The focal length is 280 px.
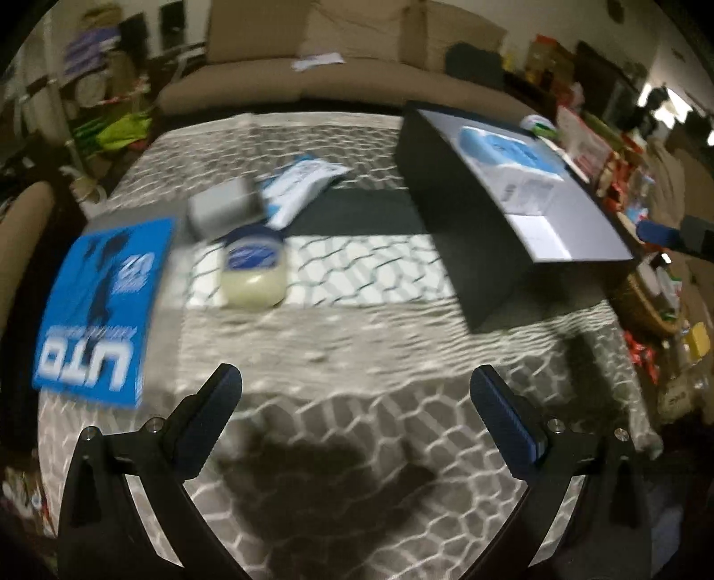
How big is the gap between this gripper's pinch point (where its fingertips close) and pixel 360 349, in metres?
0.118

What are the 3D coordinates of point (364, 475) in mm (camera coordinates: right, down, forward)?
(8, 151, 183)

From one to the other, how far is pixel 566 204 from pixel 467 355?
34.8cm

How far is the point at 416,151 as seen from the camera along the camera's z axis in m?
0.342

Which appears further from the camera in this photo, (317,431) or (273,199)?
(273,199)

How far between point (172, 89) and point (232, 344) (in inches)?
46.97

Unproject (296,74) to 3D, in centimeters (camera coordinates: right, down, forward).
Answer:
(-23.1, -84.7, 83.2)

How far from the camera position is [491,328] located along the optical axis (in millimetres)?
260

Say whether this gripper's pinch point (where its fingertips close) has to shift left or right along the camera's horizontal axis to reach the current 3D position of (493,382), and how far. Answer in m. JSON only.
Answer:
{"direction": "right", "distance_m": 0.051}

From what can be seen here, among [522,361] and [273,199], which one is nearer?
[522,361]

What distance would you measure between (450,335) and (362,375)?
0.099 m

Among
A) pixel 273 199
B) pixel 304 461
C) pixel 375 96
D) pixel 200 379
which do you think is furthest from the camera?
pixel 375 96

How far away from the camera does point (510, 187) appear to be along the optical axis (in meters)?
0.350

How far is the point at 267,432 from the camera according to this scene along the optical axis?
19.4cm

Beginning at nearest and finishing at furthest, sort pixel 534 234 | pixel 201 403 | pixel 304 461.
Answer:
1. pixel 201 403
2. pixel 304 461
3. pixel 534 234

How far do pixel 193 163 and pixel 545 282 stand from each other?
0.537 metres

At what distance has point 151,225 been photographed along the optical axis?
0.224 metres

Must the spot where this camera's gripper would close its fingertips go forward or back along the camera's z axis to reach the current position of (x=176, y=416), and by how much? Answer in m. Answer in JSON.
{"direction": "back", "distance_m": 0.066}

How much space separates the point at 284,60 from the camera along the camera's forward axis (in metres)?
0.973

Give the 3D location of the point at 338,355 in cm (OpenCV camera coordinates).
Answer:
(-1.4, 6.1, 24.0)

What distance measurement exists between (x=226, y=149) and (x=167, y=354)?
391 mm

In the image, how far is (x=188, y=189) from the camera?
34.8 centimetres

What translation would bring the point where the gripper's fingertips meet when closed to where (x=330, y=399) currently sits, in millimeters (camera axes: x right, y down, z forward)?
(-20, 60, 87)

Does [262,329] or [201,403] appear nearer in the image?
[201,403]

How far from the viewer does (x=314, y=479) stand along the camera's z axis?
17.7 centimetres

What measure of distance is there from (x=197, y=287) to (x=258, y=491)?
209 millimetres

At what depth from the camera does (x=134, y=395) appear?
0.459ft
